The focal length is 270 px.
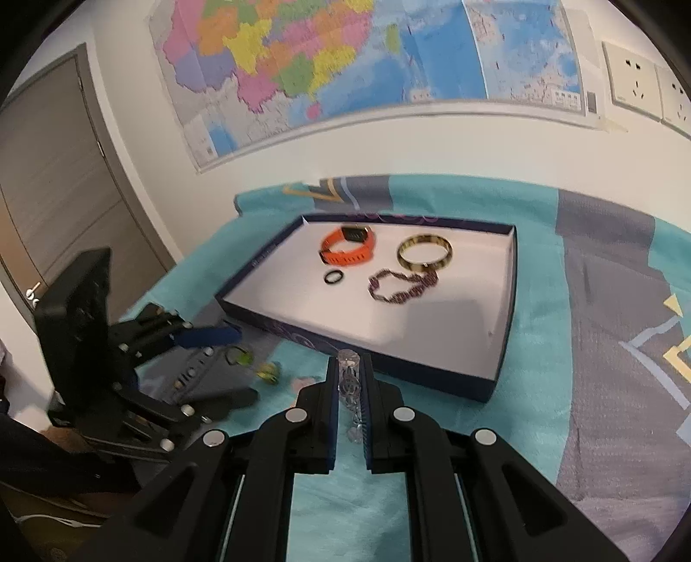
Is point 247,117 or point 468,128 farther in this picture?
point 247,117

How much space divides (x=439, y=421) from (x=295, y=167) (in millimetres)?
501

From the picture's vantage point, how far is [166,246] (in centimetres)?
122.7

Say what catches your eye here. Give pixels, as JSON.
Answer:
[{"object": "dark blue tray", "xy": [500, 345]}, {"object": "door", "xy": [52, 195]}, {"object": "clear bead bracelet", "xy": [349, 381]}]

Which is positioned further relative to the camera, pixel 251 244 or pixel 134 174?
pixel 134 174

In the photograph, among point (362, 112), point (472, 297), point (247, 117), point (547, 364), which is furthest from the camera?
point (247, 117)

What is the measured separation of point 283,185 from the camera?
51.4 centimetres

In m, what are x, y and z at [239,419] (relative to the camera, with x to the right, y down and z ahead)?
(-0.091, 0.102, 0.195)

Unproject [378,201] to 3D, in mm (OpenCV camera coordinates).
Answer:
(51, -159, 411)

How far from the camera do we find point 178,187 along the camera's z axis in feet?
2.630

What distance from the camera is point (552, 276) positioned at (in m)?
0.204

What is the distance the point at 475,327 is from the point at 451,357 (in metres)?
0.036

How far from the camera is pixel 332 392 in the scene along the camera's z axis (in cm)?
9.1

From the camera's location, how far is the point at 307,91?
340 millimetres

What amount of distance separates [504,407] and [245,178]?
0.671 metres

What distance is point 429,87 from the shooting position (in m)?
0.255

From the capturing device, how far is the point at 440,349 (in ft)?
0.639

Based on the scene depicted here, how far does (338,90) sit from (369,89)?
0.174 feet
